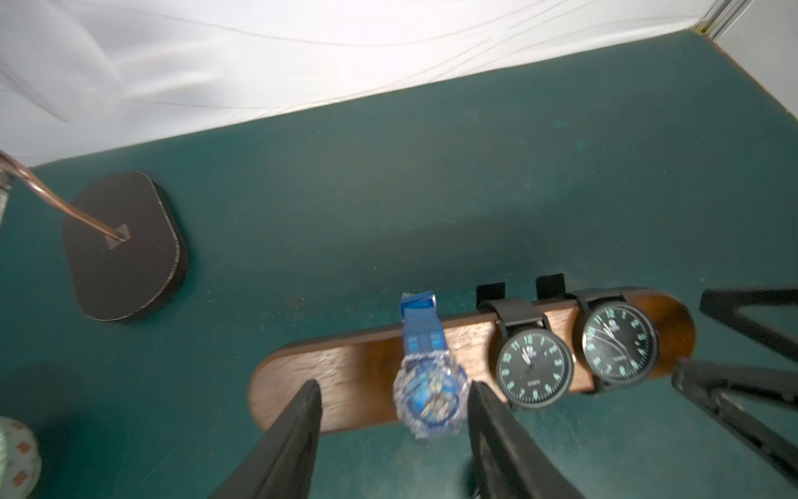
I'm trying to figure out which is farther from the gripper's fingertips, the blue watch at (432, 397) or the end black watch at (619, 344). Which is it?
end black watch
With respect to the end black watch at (619, 344), what is the relative position of the wooden stand at (345, 372) along the camera's left/right, up/down and forward/back axes? Use cm. Positive means left and down and forward.
14.3, 1.6, 0.6
